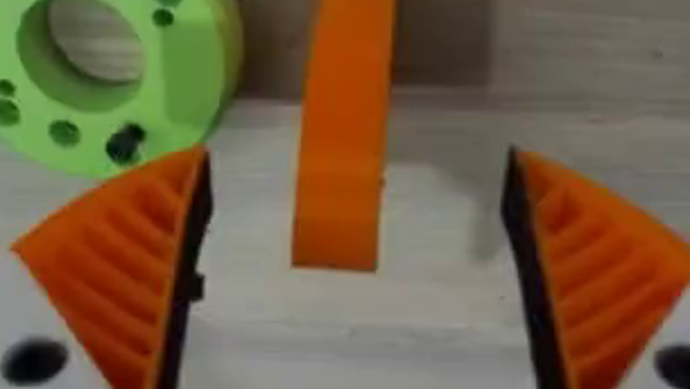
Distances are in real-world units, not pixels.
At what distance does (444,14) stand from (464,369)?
164 millimetres

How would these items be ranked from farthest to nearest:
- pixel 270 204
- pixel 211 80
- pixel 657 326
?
pixel 270 204 → pixel 211 80 → pixel 657 326

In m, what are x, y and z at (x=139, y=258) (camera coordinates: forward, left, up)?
(0.146, 0.036, -0.011)

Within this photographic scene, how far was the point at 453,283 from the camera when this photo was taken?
0.316 meters

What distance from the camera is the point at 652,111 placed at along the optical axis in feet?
0.805

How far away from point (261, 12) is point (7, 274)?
0.404ft

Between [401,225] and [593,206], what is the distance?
0.134 m

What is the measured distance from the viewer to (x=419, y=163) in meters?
0.264

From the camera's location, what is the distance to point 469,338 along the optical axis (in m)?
0.330

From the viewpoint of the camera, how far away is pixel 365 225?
168 mm

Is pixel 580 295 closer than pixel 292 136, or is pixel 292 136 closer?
pixel 580 295

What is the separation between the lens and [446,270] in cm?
31.2

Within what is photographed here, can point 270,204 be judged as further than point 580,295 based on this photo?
Yes

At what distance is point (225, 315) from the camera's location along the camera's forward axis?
329 mm

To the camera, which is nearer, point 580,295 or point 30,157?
point 580,295

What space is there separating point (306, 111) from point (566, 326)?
7.1 centimetres

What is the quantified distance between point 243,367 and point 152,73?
157 millimetres

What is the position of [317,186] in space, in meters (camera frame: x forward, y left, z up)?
(0.169, 0.006, 0.002)

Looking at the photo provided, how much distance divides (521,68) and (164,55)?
0.334ft

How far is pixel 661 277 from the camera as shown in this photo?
0.139 meters

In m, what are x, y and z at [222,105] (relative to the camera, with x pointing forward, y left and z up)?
(0.233, 0.035, 0.025)

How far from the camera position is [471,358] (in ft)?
1.102

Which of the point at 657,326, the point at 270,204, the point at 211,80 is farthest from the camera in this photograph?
the point at 270,204
